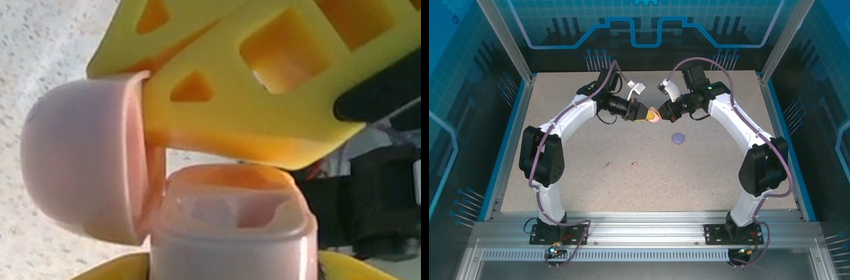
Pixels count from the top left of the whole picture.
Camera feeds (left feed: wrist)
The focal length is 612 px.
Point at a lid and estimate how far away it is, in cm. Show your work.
Pixel: (88, 179)
Endpoints: (82, 80), (85, 234)
Size in pixels = √((85 − 82)² + (234 − 80)²) = 154 px
Real size ≈ 2.0 cm
Distance = focal length × real size / size in pixels = 612 × 2.0 / 154 = 7.9 cm
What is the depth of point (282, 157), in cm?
9.0
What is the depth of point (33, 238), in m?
0.328
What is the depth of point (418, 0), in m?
0.091
